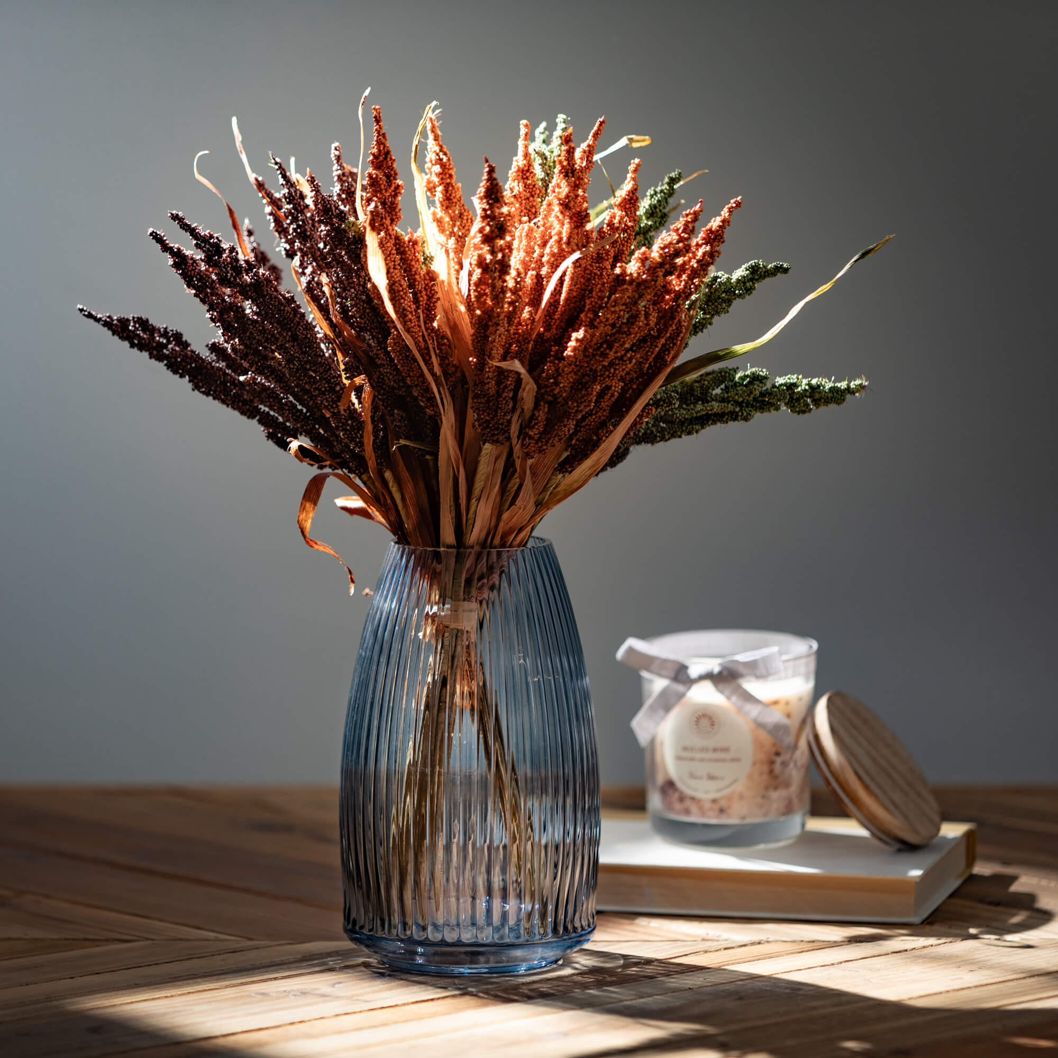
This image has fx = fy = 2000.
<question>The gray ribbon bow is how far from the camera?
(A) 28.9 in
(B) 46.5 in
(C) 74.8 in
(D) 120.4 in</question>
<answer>B</answer>
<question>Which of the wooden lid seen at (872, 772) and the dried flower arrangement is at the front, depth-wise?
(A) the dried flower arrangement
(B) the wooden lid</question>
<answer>A</answer>
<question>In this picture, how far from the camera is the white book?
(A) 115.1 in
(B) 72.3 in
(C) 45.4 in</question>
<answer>C</answer>
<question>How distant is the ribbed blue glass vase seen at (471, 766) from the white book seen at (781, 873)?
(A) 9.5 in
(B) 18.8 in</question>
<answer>A</answer>
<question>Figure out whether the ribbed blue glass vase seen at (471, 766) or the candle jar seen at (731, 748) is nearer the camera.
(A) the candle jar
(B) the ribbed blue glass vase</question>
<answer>B</answer>
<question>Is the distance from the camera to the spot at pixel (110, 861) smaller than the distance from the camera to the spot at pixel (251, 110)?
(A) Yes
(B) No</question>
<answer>A</answer>
